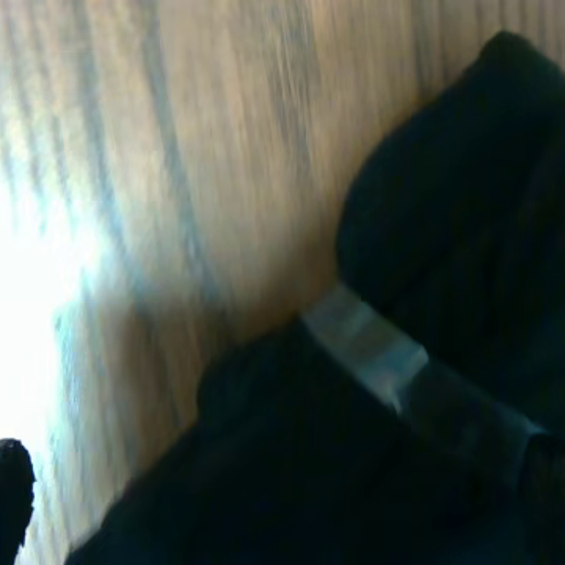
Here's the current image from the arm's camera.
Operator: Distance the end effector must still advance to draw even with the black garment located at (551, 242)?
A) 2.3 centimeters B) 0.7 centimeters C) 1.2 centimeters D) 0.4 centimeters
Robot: A
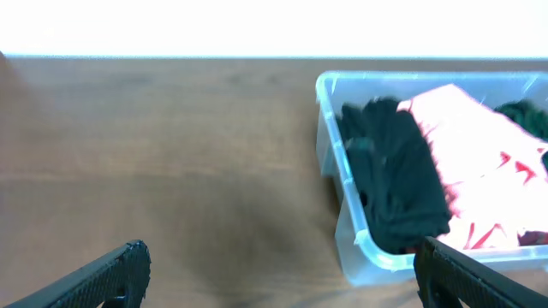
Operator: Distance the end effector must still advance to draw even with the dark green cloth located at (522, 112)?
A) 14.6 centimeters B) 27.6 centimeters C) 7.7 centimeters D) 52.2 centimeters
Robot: B
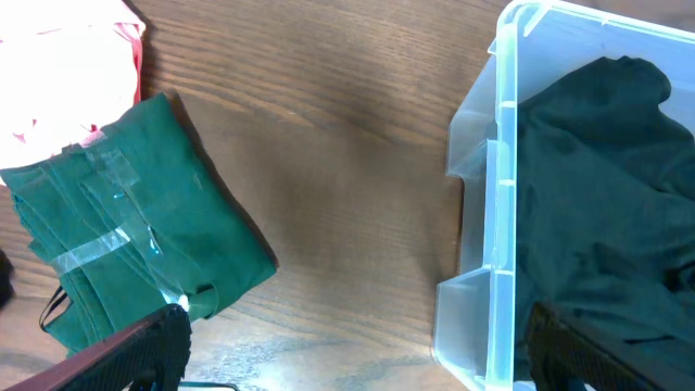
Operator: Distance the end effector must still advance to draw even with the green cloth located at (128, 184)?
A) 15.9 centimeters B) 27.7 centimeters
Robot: A
